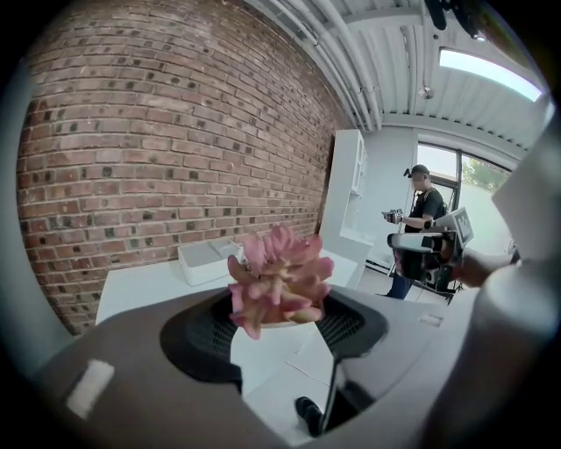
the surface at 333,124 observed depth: 133 centimetres
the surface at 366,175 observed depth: 211 centimetres
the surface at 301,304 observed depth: 7 centimetres
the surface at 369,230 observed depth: 215 centimetres
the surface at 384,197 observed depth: 196 centimetres
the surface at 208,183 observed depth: 57 centimetres
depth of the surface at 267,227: 95 centimetres
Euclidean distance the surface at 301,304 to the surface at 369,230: 267 centimetres
